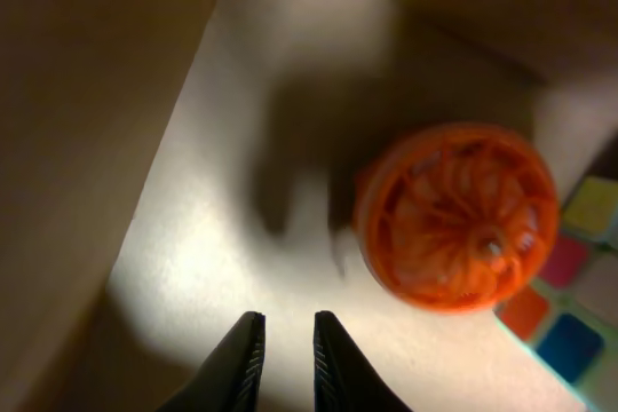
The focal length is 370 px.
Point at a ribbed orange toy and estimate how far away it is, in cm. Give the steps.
Location: (457, 205)
Edge pixels: (456, 124), (456, 311)
Apparent size = 311 - 124 = 187 px
Actual size ≈ 5.0 cm
Depth = focal length · actual size / apparent size = 370 · 5.0 / 187 = 9.9 cm
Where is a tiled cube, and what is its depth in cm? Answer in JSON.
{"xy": [615, 282], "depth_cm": 9.5}
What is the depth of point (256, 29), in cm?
10.5
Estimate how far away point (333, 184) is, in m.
0.12
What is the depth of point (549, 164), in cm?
11.7
